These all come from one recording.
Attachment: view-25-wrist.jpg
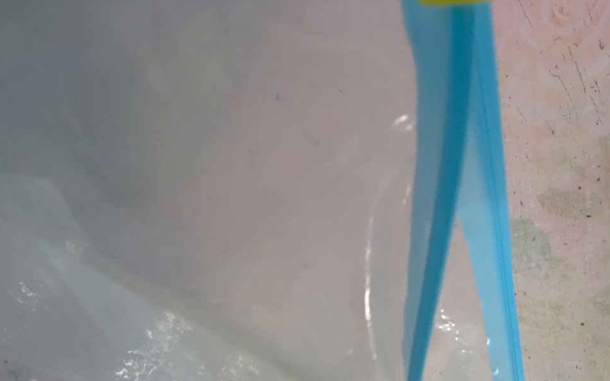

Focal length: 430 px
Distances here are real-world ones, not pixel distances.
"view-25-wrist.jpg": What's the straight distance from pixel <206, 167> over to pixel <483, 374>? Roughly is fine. Pixel <206, 167> and pixel <483, 374> are 20 centimetres apart.
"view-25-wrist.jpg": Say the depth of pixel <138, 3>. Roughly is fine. The z-distance from the camera to pixel <138, 3> is 20 centimetres.
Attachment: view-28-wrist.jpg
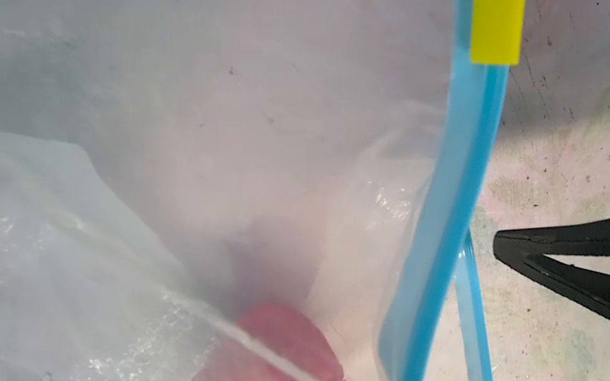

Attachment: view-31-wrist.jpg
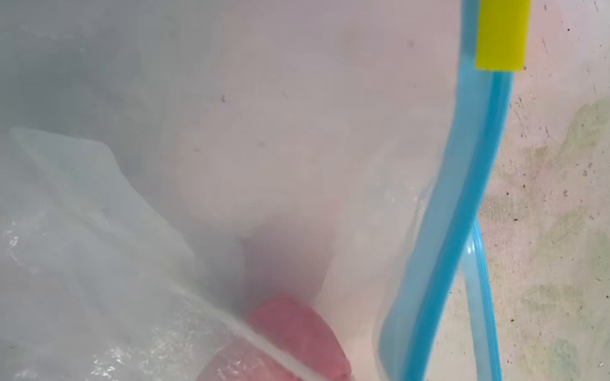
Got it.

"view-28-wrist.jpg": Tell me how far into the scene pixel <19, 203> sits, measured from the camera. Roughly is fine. Pixel <19, 203> lies at roughly 22 centimetres from the camera.
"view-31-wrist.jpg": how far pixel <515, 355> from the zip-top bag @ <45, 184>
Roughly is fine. Pixel <515, 355> and the zip-top bag @ <45, 184> sit about 29 centimetres from each other.
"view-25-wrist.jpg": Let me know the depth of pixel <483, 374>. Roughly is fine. The depth of pixel <483, 374> is 25 centimetres.
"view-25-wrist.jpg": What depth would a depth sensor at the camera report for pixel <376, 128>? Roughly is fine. Looking through the camera, pixel <376, 128> is about 22 centimetres away.
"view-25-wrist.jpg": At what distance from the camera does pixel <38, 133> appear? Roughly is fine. The z-distance from the camera to pixel <38, 133> is 22 centimetres.
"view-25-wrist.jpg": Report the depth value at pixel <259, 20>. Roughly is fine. From the lens, pixel <259, 20> is about 20 centimetres away.
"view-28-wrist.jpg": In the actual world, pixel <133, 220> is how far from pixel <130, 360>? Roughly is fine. The segment joining pixel <133, 220> and pixel <130, 360> has a length of 7 centimetres.
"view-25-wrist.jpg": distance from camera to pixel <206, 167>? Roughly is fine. The camera depth at pixel <206, 167> is 22 centimetres.
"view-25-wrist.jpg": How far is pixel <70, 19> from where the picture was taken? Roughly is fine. In camera coordinates, pixel <70, 19> has a depth of 21 centimetres.
